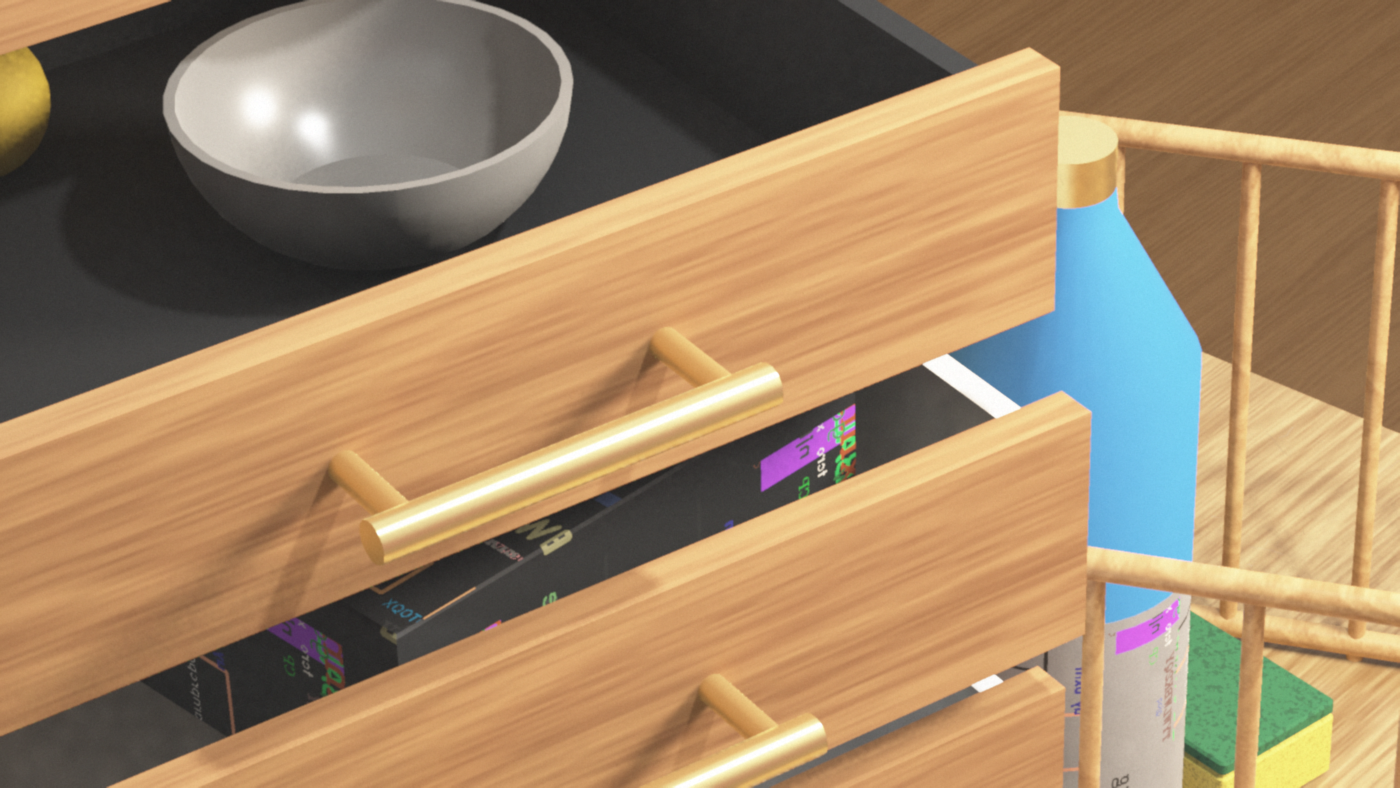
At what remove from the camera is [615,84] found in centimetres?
115.5

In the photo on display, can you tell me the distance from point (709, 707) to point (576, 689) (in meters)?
0.040

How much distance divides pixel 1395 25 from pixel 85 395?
3.172m

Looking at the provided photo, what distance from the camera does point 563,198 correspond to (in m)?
1.104

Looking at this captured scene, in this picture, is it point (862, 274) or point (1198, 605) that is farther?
point (1198, 605)

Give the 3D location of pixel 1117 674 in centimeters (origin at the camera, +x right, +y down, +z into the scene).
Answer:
(13.6, 9.1, 134.9)

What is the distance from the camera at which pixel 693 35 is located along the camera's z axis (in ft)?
3.747

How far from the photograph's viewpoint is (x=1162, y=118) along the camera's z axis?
12.517 ft

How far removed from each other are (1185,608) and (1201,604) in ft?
0.795

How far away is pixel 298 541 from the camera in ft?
3.091

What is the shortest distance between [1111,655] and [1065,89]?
255.7 centimetres

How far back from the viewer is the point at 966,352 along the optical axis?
1307 millimetres

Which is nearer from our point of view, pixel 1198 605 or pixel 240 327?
pixel 240 327

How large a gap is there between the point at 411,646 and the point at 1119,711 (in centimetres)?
42.5

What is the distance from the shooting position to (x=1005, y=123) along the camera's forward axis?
3.320ft

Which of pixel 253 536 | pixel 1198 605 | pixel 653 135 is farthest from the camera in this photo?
pixel 1198 605

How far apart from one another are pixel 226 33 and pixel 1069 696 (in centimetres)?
40.1

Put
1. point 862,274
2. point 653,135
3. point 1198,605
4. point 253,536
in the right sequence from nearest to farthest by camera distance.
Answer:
point 253,536 < point 862,274 < point 653,135 < point 1198,605

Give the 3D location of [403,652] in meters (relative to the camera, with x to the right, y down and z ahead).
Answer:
(-0.071, 0.062, 0.987)

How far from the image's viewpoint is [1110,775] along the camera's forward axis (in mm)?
1371

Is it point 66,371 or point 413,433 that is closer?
point 413,433

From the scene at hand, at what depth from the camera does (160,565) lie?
92.2 centimetres

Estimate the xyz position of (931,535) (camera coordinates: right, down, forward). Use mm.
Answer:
(58, 36, 1040)
